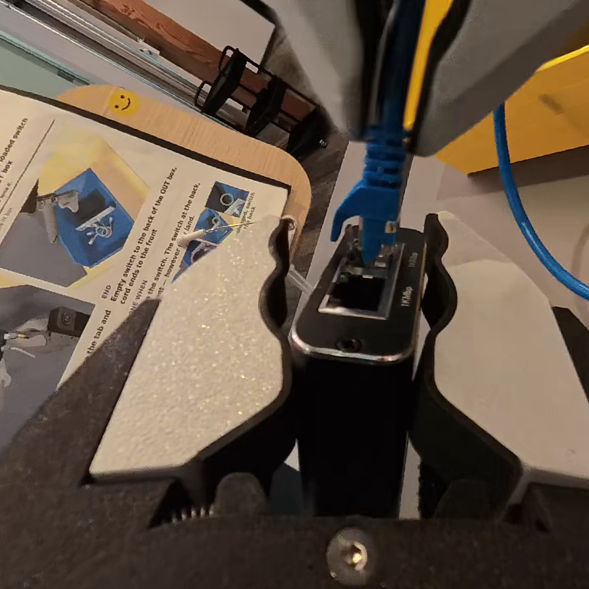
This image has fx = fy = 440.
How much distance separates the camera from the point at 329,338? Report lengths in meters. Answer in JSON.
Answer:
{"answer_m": 0.08}
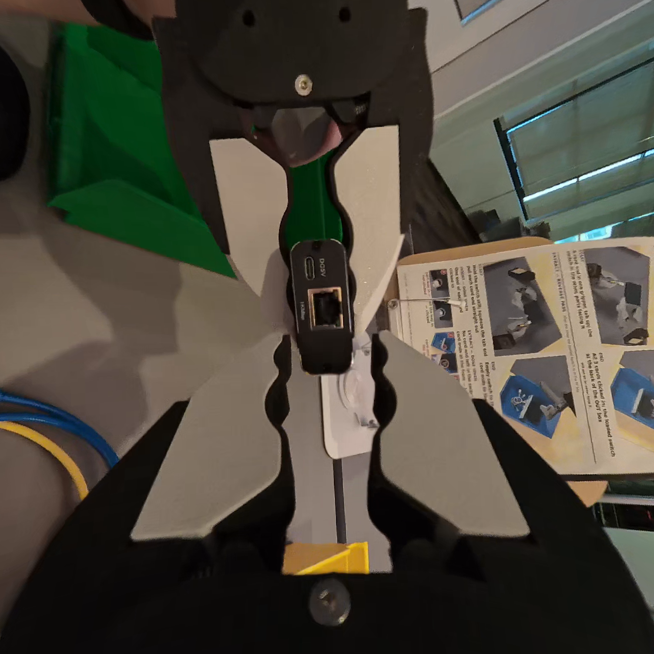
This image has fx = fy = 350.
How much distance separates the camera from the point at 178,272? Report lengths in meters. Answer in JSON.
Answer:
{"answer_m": 0.39}
